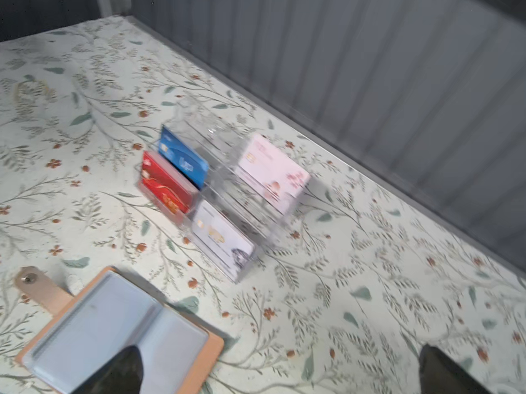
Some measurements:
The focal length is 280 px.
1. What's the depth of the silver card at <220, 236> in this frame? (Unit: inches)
The silver card at <220, 236> sits about 13.4in away.
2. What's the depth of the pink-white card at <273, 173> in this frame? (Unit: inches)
The pink-white card at <273, 173> sits about 13.3in away.
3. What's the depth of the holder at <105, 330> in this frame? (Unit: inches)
The holder at <105, 330> sits about 10.6in away.
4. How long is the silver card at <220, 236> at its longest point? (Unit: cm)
It's about 9.0cm long.
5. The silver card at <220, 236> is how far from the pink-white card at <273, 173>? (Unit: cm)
Around 9.6cm, point to point.
